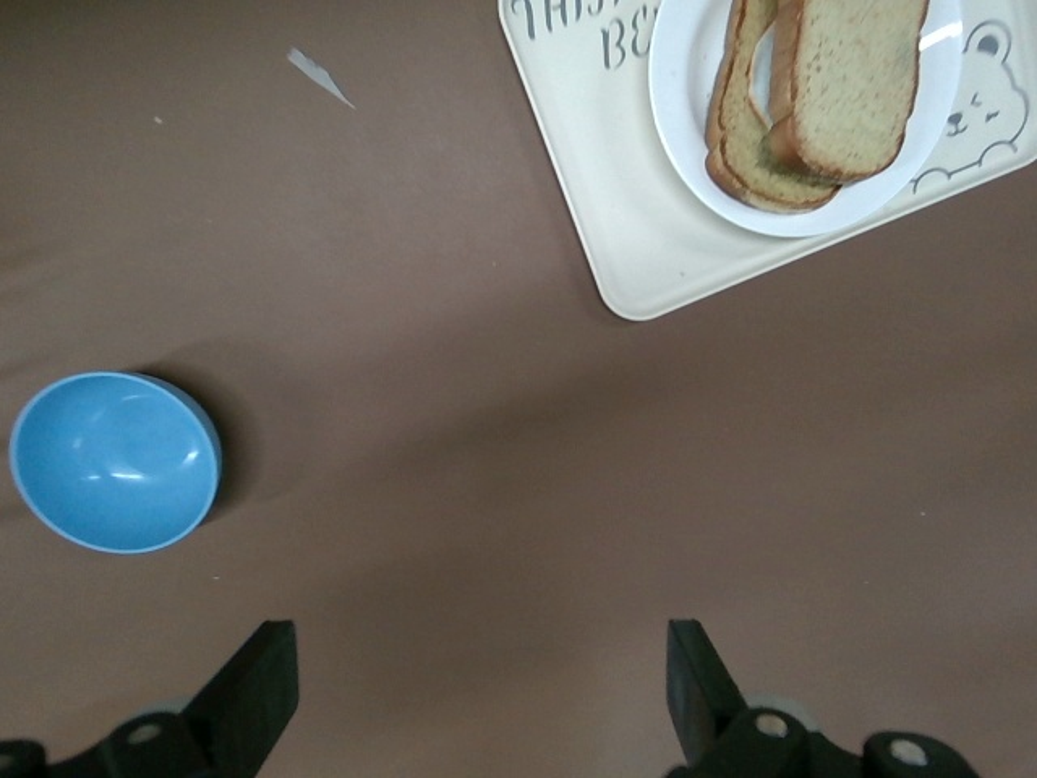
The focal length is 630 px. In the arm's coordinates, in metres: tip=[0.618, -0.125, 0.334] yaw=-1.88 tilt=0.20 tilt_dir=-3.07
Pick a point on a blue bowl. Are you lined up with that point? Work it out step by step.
Blue bowl: at (114, 449)
Spot straight below the gripper: (475, 357)
Offset right in the picture ≈ -0.275 m
Offset up in the picture ≈ -0.054 m
Picture right, in the arm's axes = (cos(yaw), sin(yaw)) = (cos(-1.88), sin(-1.88)) = (-0.304, -0.953)
Picture up, in the arm's axes = (-sin(yaw), cos(yaw)) = (0.953, -0.304)
Move = offset right * picture right + offset up * picture up = -0.275 * (-0.304, -0.953) + (-0.054) * (0.953, -0.304) = (0.032, 0.278) m
Target = tip + move = (0.618, -0.125) + (0.032, 0.278) = (0.650, 0.153) m
Length of the move = sqrt(0.032^2 + 0.278^2) = 0.280 m
Lined up (within 0.02 m)? 0.280 >= 0.02, so no
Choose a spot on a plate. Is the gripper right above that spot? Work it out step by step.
Plate: at (686, 55)
Spot straight below the gripper: (475, 357)
Offset right in the picture ≈ 0.159 m
Offset up in the picture ≈ 0.213 m
Picture right, in the arm's axes = (cos(yaw), sin(yaw)) = (cos(-1.88), sin(-1.88)) = (-0.304, -0.953)
Picture up, in the arm's axes = (-sin(yaw), cos(yaw)) = (0.953, -0.304)
Move = offset right * picture right + offset up * picture up = 0.159 * (-0.304, -0.953) + 0.213 * (0.953, -0.304) = (0.155, -0.216) m
Target = tip + move = (0.618, -0.125) + (0.155, -0.216) = (0.773, -0.341) m
Length of the move = sqrt(0.155^2 + (-0.216)^2) = 0.266 m
Lined up (within 0.02 m)? 0.266 >= 0.02, so no
